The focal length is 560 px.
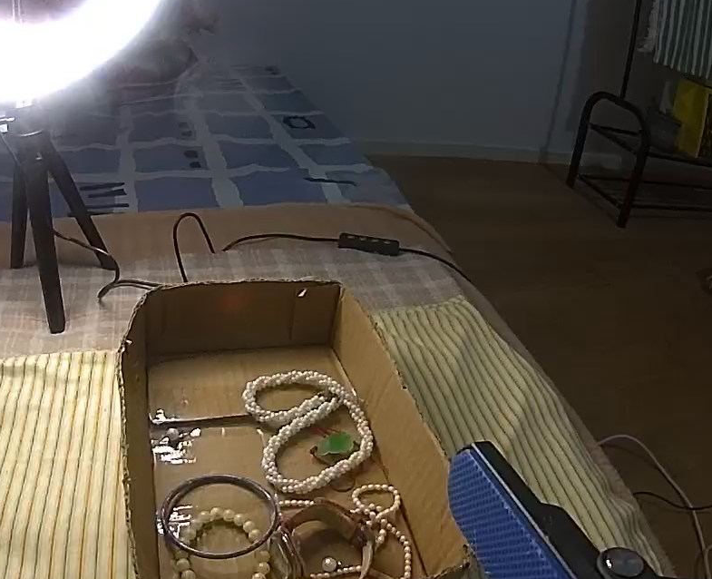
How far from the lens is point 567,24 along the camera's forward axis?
1.925m

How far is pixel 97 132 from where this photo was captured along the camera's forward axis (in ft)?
3.095

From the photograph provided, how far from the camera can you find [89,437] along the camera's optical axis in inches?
13.91

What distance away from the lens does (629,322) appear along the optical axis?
1276 mm

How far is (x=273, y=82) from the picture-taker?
55.47 inches

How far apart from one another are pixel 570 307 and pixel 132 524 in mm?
1227

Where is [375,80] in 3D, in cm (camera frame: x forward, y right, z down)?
(182.6, 8.9, -70.7)

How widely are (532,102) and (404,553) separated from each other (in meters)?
2.083

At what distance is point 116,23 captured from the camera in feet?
1.243

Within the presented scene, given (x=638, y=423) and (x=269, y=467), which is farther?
(x=638, y=423)

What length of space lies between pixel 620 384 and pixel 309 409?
0.905m

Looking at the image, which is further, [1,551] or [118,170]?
[118,170]

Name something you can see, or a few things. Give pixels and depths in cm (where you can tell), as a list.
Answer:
- bangle [219, 493]
- box [418, 434]: 34.4 cm

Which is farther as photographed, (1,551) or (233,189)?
(233,189)

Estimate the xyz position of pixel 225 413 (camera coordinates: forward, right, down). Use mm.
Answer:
(393, -93, 91)

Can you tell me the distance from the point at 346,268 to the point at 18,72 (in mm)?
384

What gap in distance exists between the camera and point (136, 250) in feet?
1.898

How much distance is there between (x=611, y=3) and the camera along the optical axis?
1924mm
